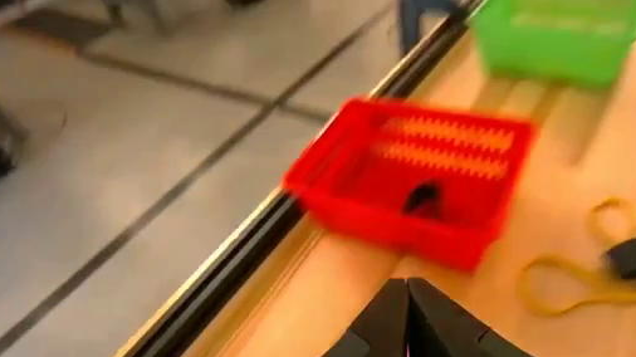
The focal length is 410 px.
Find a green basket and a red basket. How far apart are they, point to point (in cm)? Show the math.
Green basket: pixel (549, 37), depth: about 37.1 cm
Red basket: pixel (392, 147), depth: about 34.8 cm
Difference in the image plane: about 18.1 cm
Depth difference = 37.1 - 34.8 = 2.3 cm
Straight-line distance = sqrt(difference in the image plane^2 + depth difference^2) = sqrt(18.1^2 + 2.3^2) = 18.2 cm
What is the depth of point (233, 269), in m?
0.29
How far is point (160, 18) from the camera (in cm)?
298.7
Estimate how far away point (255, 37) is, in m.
2.70
